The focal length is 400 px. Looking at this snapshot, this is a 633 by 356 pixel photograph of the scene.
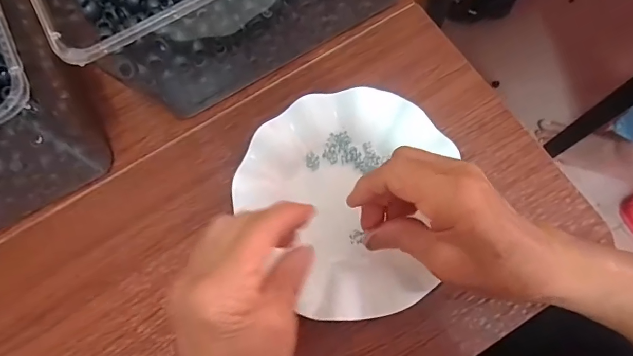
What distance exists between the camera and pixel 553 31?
3.779 ft

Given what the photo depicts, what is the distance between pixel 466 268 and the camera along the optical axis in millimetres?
223

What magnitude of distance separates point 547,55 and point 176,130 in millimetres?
960

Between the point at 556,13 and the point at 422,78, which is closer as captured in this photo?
the point at 422,78

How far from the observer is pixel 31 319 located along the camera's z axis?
13.04 inches

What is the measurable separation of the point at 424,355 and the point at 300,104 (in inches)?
8.97

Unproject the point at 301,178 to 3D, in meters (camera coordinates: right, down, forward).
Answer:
(-0.013, 0.000, 0.348)

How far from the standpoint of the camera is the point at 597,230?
0.33 meters

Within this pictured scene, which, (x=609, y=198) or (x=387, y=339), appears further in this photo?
(x=609, y=198)

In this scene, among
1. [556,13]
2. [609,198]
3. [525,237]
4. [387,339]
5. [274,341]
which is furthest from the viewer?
[556,13]

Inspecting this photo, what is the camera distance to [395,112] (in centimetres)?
34.4

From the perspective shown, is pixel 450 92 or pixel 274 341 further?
pixel 450 92

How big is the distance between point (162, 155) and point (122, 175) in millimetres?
38

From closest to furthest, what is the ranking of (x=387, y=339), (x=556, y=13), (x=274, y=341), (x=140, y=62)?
(x=274, y=341)
(x=140, y=62)
(x=387, y=339)
(x=556, y=13)

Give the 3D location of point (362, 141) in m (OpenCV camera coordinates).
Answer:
(0.041, -0.032, 0.351)

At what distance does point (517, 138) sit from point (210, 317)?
11.77 inches

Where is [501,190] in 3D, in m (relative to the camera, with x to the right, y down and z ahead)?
(0.160, 0.010, 0.347)

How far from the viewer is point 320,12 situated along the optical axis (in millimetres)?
337

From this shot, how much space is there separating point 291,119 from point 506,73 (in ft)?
2.90

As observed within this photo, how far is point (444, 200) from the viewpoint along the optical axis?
8.61 inches

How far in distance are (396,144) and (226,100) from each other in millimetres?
163

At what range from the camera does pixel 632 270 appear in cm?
23.5

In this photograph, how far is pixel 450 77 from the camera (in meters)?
0.38
